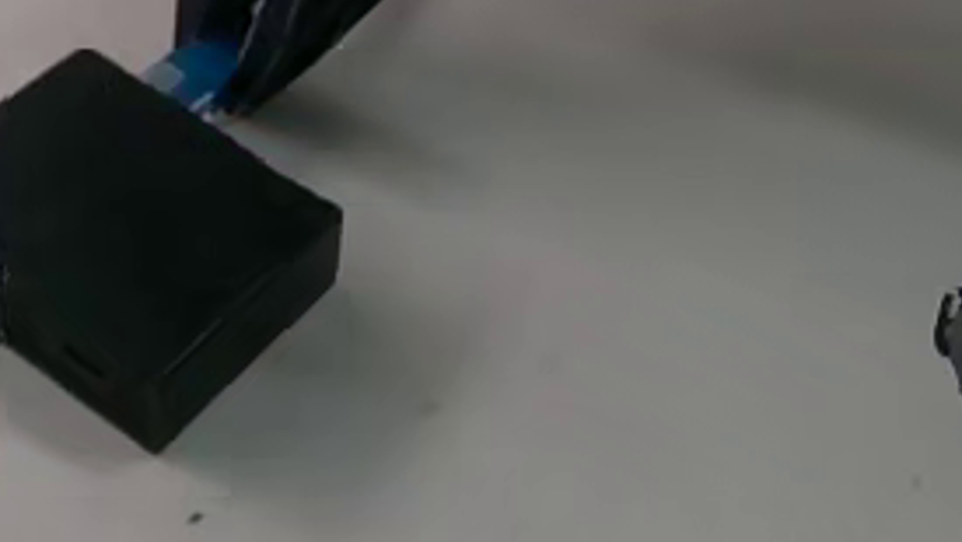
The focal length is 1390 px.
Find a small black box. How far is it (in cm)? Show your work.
Pixel: (152, 253)
Edges: (21, 349), (197, 119)
Apparent span = √((197 − 21)² + (349 − 119)²) = 290 px
Physical span ≈ 4.5 cm
Depth = focal length × physical span ÷ apparent span = 1390 × 4.5 ÷ 290 = 21.6 cm
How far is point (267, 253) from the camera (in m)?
0.205
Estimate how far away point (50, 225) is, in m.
0.204
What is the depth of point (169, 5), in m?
0.264
